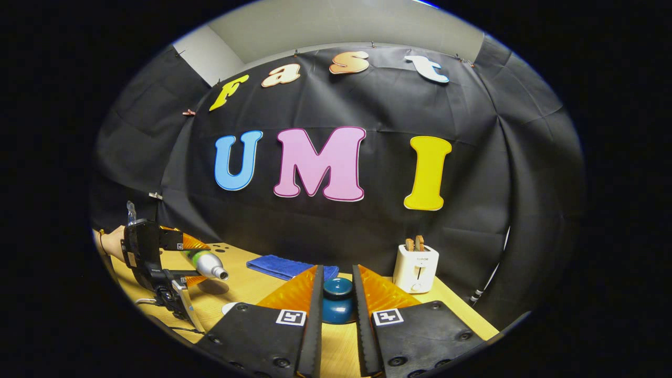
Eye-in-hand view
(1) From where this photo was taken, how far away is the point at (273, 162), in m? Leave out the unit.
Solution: 0.67
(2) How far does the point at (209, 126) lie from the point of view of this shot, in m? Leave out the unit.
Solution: 0.84
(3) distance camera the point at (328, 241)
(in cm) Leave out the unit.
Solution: 62
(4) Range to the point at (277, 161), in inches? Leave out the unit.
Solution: 26
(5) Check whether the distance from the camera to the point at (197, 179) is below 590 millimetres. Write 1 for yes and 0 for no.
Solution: 0
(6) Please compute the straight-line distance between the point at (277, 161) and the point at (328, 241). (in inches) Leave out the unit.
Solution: 16
